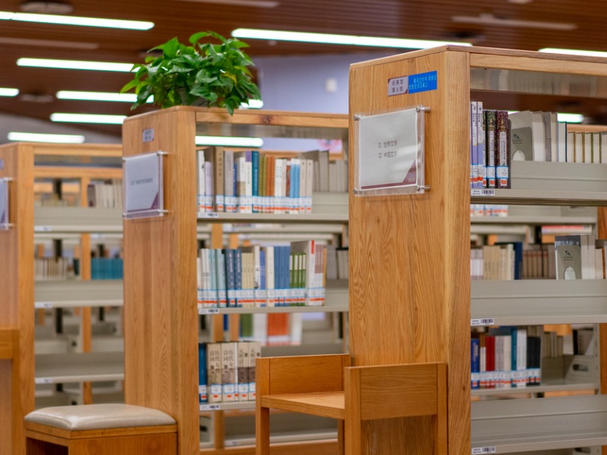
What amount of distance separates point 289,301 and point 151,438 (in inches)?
42.5

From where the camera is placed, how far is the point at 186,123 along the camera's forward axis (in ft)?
16.4

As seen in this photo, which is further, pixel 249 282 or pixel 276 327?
pixel 276 327

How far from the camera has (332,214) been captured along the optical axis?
5.73 m

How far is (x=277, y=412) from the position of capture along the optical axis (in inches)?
265

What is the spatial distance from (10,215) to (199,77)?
5.92 feet

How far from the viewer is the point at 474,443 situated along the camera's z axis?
3670 mm

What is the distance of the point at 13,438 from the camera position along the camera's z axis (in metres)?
6.14

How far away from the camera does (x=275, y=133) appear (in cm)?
550

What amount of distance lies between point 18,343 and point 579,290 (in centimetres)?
335

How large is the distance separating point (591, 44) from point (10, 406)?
22.2 ft

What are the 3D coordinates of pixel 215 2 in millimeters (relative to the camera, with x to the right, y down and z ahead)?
(-710, -1812, 8757)

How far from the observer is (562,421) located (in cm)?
408

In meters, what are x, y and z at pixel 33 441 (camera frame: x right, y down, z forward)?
(-1.20, 0.96, 4.88)

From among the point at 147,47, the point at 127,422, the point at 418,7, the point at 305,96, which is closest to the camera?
the point at 127,422

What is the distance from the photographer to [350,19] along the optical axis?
368 inches

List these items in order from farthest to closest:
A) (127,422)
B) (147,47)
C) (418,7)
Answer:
(147,47)
(418,7)
(127,422)

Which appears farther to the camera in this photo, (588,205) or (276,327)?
(276,327)

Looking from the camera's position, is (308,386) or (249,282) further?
(249,282)

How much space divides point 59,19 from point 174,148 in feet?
15.5

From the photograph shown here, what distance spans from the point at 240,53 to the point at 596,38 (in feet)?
19.2

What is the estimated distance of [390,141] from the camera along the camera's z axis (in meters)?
3.64

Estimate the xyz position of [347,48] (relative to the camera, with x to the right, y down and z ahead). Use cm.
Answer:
(45, -180, 1091)
